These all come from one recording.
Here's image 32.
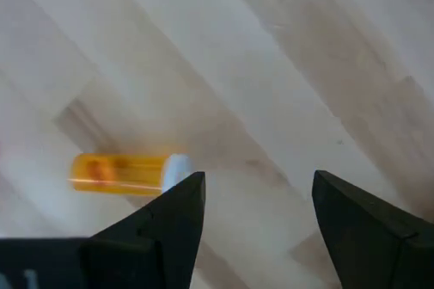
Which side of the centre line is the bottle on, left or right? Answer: left
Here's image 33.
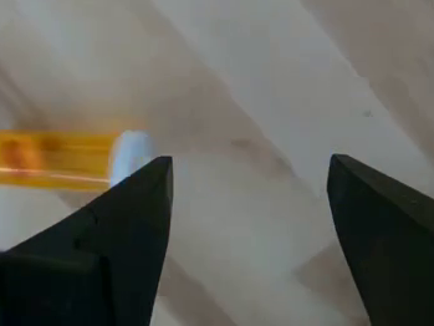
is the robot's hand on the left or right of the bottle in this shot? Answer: right
